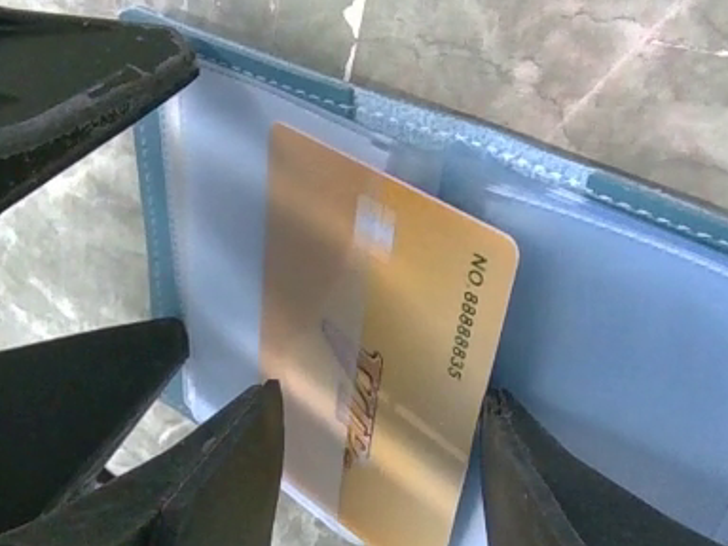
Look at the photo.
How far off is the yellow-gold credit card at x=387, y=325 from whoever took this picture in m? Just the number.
0.152
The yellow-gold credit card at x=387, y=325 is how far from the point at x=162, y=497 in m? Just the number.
0.068
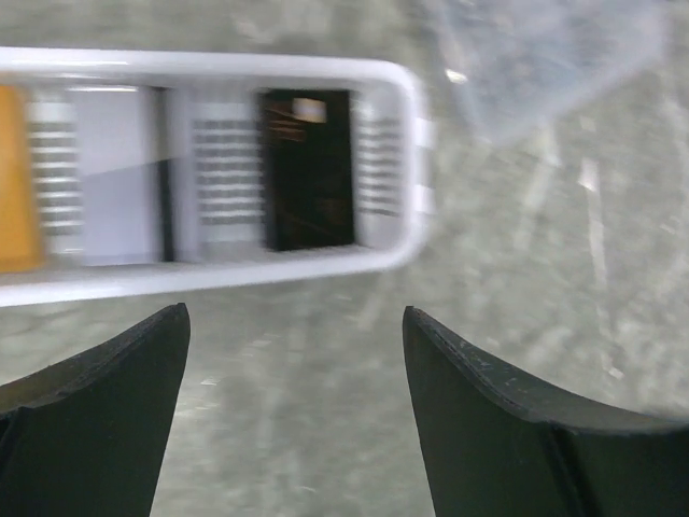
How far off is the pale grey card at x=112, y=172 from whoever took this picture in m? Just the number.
0.217
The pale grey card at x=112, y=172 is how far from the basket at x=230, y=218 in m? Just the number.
0.066
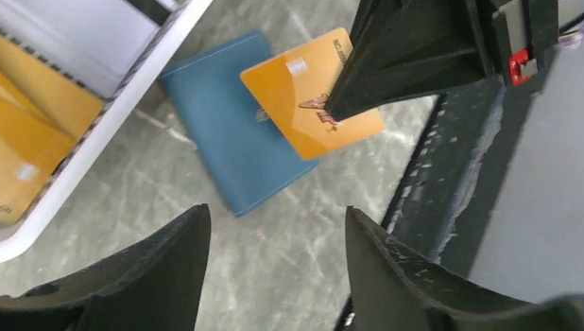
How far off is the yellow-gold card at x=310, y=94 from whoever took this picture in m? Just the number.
0.210
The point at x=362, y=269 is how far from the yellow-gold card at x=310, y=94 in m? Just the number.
0.117
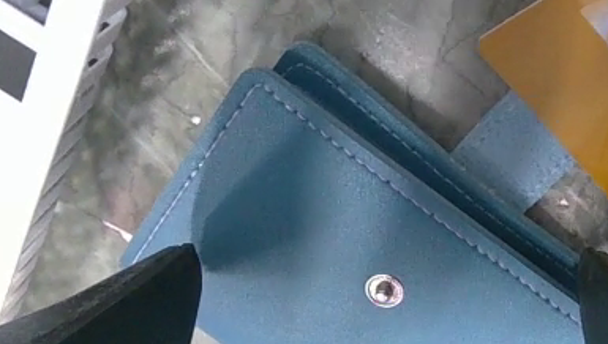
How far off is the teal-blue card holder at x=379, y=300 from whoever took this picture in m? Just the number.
0.155
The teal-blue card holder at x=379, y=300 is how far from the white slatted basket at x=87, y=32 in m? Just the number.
0.083
